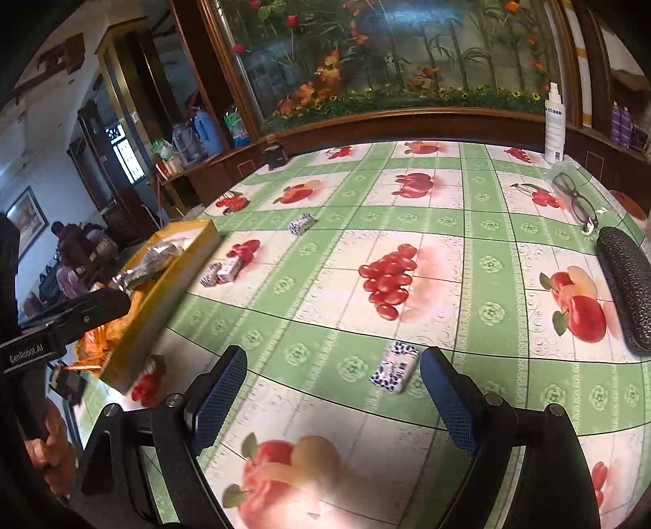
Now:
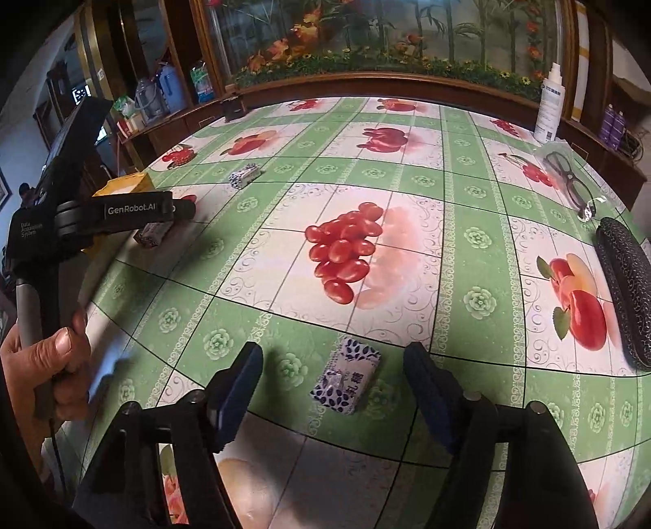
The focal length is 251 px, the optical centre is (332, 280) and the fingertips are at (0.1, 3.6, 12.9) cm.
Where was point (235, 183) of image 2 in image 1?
[295, 231]
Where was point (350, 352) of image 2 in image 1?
[397, 349]
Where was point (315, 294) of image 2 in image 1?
[370, 314]
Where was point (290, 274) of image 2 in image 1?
[350, 302]
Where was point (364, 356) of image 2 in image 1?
[407, 352]
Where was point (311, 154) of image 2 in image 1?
[355, 203]
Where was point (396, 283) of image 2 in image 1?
[429, 304]
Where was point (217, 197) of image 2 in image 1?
[279, 242]
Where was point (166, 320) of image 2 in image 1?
[249, 339]
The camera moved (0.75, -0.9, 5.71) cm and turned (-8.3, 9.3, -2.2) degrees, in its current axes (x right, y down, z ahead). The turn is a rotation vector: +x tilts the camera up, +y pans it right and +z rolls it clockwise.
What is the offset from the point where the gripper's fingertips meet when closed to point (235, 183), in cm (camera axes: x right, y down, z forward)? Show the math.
Same point in image 1: (295, 231)
Lens distortion: too large to triangulate
Depth ~ 23.5 cm
Right of the camera ~ -10.1 cm
Down from the camera ~ -10.1 cm
Offset = (right, down, depth) - fingertips = (-10.1, -10.1, 23.5) - (0.1, 3.6, 12.9) = (-10.2, -13.7, 10.6) cm
Is that point where the fingertips would close? no
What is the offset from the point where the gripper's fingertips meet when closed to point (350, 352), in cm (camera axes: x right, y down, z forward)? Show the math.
Same point in image 1: (397, 349)
Lens distortion: too large to triangulate
Depth ~ 11.1 cm
Right of the camera = (x - centre x) * depth / focal length = (350 - 332) * 11.1 / 251 = 0.8 cm
Down from the camera = (y - centre y) * depth / focal length = (352 - 280) * 11.1 / 251 = 3.2 cm
Offset = (right, down, depth) - fingertips = (0.8, 3.2, 11.1) - (0.1, 3.6, 12.9) = (0.7, -0.4, -1.8) cm
Is that point where the fingertips would close? yes
